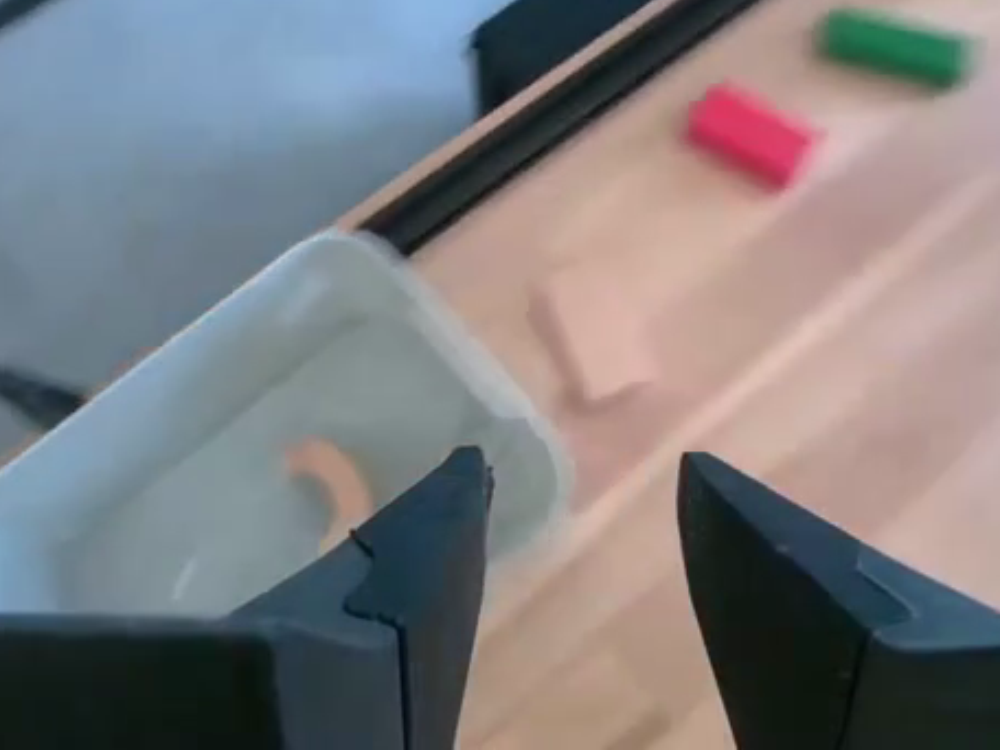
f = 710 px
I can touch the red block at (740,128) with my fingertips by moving 0.10 m right, 0.05 m up and 0.28 m forward.
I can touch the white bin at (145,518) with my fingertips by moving 0.18 m left, 0.12 m down and 0.18 m forward.
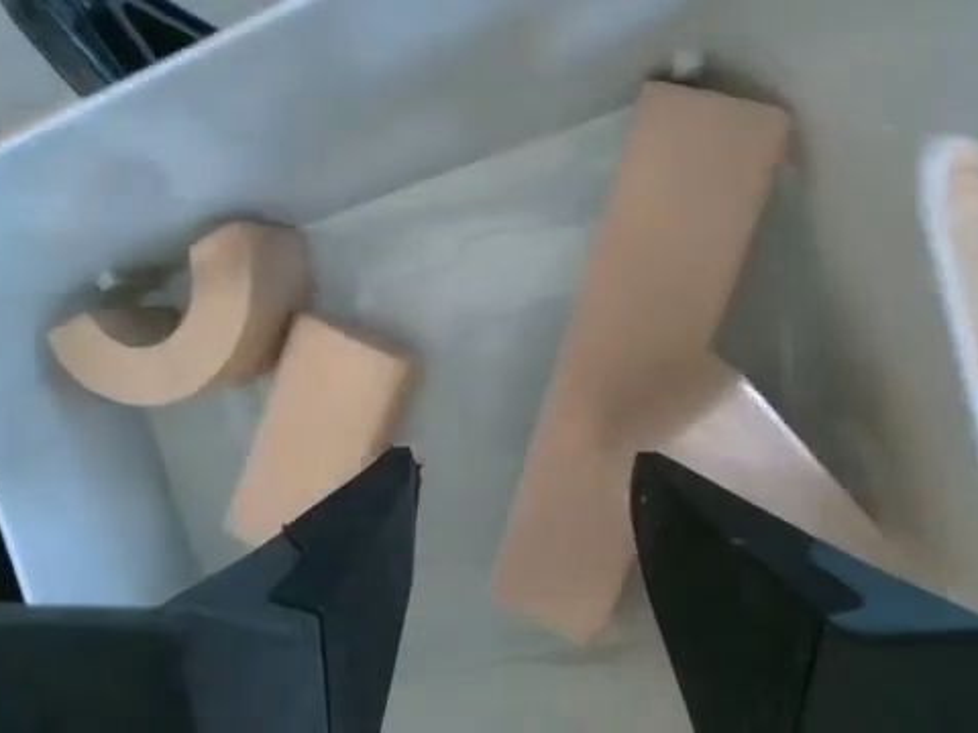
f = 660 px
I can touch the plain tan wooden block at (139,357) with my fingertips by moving 0.09 m left, 0.01 m up and 0.05 m forward.
